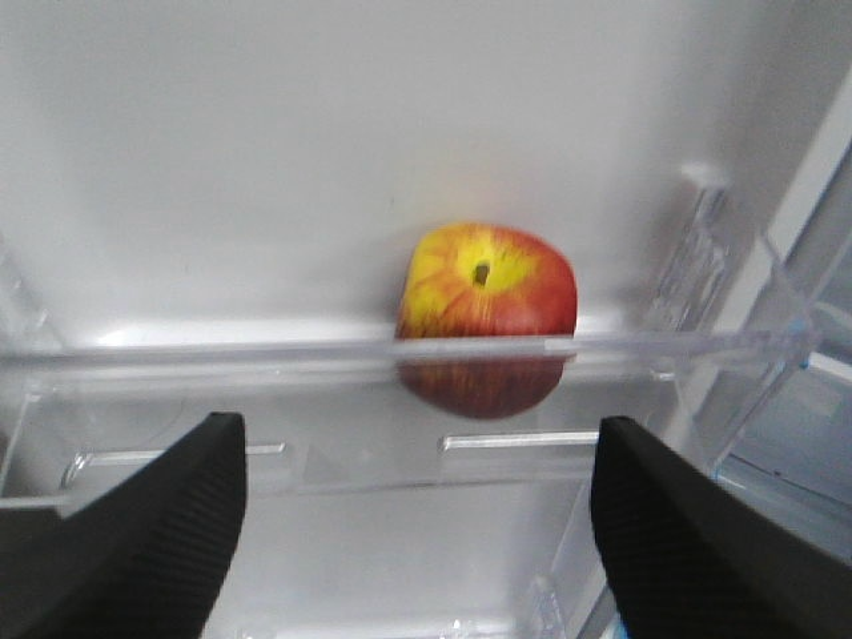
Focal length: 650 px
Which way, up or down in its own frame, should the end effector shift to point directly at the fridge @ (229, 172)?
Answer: It's up in the gripper's frame.
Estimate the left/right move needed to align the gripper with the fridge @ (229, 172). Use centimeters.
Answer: It comes to 7cm left.
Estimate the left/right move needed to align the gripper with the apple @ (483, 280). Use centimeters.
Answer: It comes to 2cm right.
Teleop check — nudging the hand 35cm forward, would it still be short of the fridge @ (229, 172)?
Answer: no
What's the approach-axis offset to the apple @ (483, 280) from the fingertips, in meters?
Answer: Approximately 0.13m.
